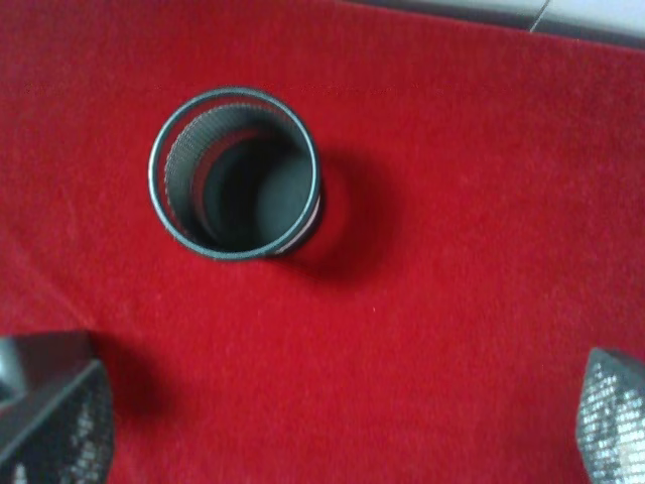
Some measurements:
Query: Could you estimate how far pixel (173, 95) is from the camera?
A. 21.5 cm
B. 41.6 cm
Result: B
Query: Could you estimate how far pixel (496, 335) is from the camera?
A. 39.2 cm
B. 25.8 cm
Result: A
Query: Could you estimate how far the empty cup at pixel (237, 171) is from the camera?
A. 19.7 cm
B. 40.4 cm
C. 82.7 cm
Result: B
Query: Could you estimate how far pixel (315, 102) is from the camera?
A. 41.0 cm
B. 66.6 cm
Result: A
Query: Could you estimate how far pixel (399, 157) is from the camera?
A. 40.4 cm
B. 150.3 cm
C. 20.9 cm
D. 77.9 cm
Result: A
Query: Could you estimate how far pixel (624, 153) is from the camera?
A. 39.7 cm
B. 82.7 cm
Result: A
